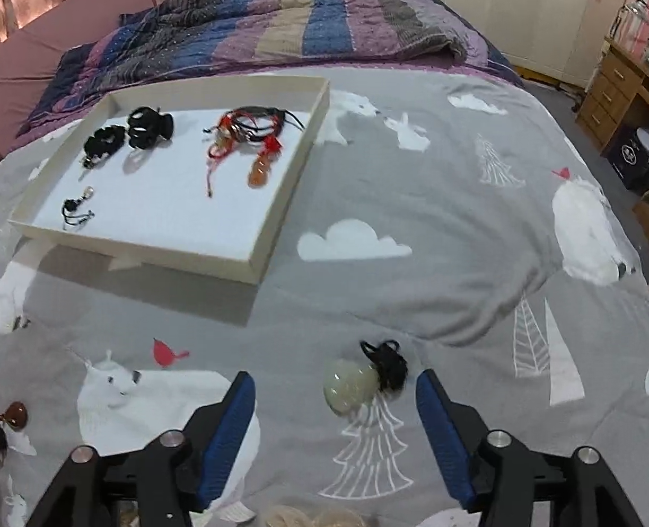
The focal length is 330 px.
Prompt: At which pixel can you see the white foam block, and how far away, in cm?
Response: white foam block not found

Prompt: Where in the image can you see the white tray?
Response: (147, 254)

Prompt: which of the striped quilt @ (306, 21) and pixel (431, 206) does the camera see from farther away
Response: the striped quilt @ (306, 21)

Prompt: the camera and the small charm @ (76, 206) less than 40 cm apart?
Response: yes

